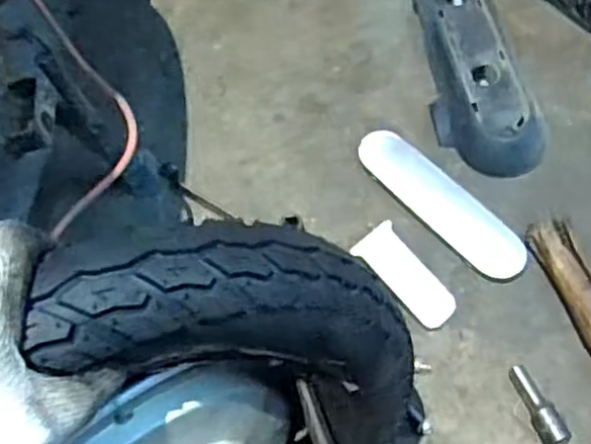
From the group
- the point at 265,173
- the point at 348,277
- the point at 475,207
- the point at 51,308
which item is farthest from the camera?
the point at 265,173

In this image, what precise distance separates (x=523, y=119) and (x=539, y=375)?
0.277m

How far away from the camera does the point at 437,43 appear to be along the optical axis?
851 millimetres

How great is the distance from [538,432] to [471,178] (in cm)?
28.5

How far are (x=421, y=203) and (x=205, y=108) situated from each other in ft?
0.954

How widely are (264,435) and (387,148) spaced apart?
389 mm

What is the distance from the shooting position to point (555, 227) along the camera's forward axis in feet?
2.302

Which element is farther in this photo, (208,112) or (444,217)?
(208,112)

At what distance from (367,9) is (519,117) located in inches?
10.68

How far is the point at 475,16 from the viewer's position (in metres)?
0.857

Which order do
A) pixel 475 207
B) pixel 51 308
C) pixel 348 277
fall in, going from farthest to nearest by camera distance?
pixel 475 207 > pixel 348 277 > pixel 51 308

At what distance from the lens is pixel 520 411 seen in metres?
0.646

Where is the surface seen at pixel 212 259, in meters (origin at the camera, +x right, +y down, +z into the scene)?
(-0.037, 0.017, 0.352)

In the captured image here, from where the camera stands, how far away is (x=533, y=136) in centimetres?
76.3

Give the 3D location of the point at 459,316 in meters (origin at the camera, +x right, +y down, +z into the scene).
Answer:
(0.156, 0.090, 0.701)

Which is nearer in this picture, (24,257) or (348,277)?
(24,257)

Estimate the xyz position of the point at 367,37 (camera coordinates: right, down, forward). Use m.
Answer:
(0.089, -0.226, 0.921)

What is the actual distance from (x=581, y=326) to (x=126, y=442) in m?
0.429

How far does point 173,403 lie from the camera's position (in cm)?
40.8

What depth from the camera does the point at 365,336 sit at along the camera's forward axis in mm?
418

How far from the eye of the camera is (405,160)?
785mm

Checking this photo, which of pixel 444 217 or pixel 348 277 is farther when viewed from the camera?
pixel 444 217

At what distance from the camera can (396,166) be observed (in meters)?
0.786
